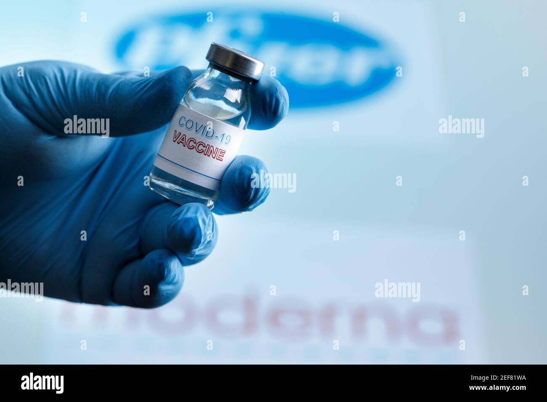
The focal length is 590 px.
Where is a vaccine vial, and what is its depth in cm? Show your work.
Pixel: (205, 128)
Edges: (176, 202), (240, 52)
Size in the image = sqrt((240 - 176)^2 + (202 - 52)^2) = 163 px
Actual size ≈ 5.8 cm
Distance from the camera = focal length * actual size / size in the image = 590 * 5.8 / 163 = 21.0 cm
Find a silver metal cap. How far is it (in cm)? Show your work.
Pixel: (235, 61)
Edges: (209, 50), (261, 72)
Size in the image = sqrt((261 - 209)^2 + (72 - 50)^2) = 56 px
Actual size ≈ 2.0 cm
Distance from the camera = focal length * actual size / size in the image = 590 * 2.0 / 56 = 21.1 cm
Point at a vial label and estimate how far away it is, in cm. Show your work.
Pixel: (198, 148)
Edges: (161, 145), (237, 151)
Size in the image = sqrt((237 - 161)^2 + (151 - 145)^2) = 76 px
Actual size ≈ 2.7 cm
Distance from the camera = focal length * actual size / size in the image = 590 * 2.7 / 76 = 21.0 cm
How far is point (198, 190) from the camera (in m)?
0.216
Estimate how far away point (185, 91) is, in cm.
23.2
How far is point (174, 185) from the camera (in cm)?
21.6
